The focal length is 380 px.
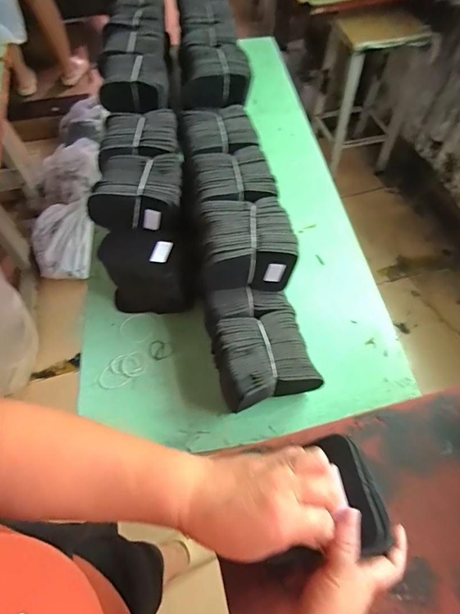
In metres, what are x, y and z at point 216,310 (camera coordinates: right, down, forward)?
(-0.020, 0.004, 0.570)

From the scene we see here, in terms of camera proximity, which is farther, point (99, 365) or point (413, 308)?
point (413, 308)

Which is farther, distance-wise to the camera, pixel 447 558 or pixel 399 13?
pixel 399 13

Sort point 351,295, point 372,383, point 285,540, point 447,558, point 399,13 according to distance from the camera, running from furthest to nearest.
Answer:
point 399,13
point 351,295
point 372,383
point 447,558
point 285,540

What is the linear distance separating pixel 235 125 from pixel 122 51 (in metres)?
0.35

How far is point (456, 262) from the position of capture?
156.1 centimetres

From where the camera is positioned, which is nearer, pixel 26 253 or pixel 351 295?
pixel 351 295

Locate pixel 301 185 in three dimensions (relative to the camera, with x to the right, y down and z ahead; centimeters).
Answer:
(15.6, -26.6, 81.4)

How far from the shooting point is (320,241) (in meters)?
0.75

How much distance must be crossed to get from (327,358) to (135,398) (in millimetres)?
312

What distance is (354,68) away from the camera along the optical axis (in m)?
1.33

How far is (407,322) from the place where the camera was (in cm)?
145.7

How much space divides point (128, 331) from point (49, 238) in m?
1.09

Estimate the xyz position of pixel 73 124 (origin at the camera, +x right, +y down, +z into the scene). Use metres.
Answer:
(-0.759, -0.889, 1.792)

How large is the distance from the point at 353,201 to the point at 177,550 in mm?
1538

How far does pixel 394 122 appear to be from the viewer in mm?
1663

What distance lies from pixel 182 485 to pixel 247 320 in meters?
0.28

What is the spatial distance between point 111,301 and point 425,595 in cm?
57.3

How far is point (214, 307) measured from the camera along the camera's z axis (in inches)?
22.52

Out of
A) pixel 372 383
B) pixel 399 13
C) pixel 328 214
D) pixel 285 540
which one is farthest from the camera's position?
pixel 399 13

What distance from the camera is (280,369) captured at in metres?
0.54

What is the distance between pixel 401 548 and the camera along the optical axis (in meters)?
0.38

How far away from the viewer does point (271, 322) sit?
0.58 m
